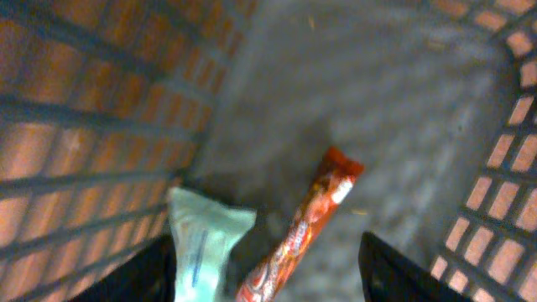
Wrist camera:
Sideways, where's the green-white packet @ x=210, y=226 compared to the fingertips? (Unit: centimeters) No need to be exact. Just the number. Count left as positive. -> +5
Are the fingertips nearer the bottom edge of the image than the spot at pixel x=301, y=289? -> no
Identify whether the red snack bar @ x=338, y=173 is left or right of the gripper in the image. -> right
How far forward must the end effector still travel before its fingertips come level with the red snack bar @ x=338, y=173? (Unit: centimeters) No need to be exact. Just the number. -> 14
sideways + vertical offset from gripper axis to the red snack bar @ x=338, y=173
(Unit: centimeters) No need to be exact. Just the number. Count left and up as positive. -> (-6, -5)
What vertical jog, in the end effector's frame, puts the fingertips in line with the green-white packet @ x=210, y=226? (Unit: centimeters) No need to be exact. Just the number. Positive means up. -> -9
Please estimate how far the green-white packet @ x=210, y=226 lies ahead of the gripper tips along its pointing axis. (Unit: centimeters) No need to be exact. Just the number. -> 12
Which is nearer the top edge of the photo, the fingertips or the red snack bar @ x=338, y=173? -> the red snack bar @ x=338, y=173
